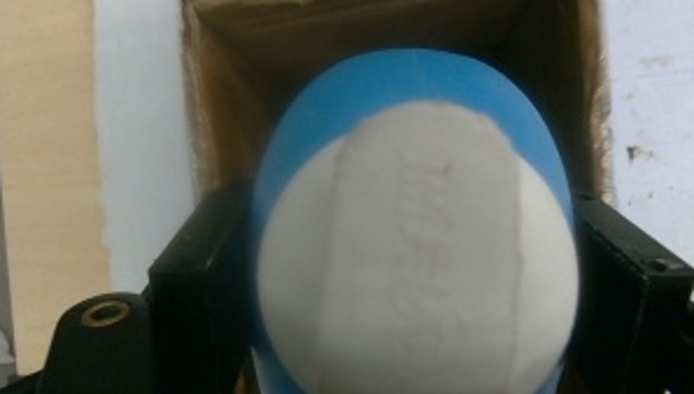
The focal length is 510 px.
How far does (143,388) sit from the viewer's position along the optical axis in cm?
6.0

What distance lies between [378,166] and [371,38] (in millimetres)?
99

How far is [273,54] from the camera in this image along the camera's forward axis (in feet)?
0.534

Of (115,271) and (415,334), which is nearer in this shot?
(415,334)

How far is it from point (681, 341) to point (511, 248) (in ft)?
0.110

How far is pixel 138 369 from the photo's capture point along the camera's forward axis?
6.3cm

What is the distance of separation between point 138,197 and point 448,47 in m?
0.216

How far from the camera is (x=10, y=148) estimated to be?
33.3 centimetres

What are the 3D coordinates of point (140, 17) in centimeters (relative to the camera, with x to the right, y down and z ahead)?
(-12.6, -11.0, 30.9)

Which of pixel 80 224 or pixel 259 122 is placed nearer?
pixel 259 122

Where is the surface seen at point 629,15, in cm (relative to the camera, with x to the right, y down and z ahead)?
(15.3, -9.8, 27.2)

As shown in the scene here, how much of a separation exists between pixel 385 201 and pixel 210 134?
74mm

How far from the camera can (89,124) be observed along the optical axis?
323mm

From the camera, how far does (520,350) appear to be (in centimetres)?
6.7

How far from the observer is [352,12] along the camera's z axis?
0.458ft

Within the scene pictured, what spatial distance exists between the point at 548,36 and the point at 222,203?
3.81 inches

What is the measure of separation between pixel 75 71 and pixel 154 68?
0.202 ft

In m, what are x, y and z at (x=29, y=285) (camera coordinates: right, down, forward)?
(-0.208, 0.058, 0.328)

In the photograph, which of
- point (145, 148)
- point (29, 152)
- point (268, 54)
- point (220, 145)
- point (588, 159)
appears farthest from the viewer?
point (29, 152)

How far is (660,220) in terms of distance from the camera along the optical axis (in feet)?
0.871

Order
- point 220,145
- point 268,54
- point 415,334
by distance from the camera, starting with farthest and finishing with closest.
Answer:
point 268,54 → point 220,145 → point 415,334

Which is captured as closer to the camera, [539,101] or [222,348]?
[222,348]

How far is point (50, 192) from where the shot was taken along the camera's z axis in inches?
12.87
